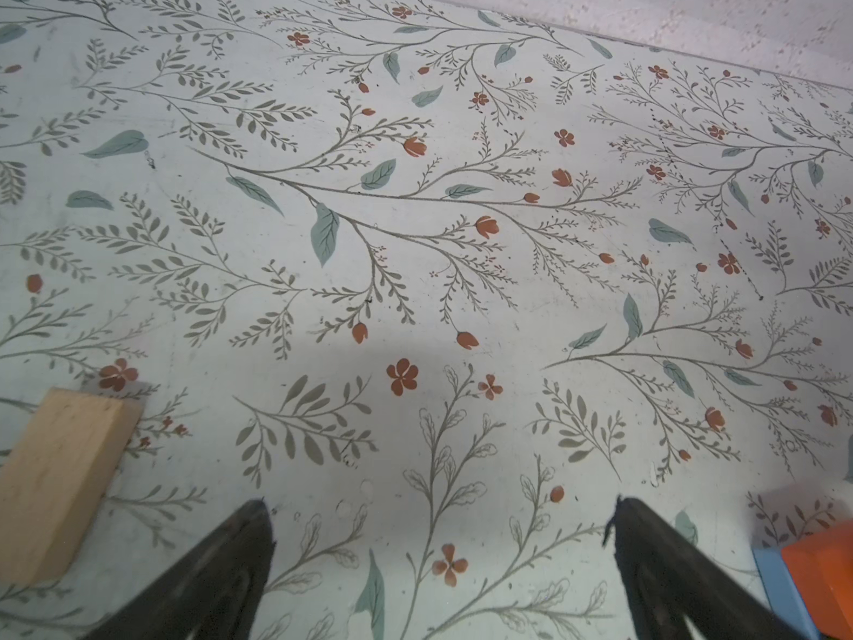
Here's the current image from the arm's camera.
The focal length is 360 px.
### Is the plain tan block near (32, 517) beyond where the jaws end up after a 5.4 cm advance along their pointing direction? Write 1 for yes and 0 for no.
0

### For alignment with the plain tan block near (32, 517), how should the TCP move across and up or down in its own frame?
0.145 m to the left, 0.031 m down

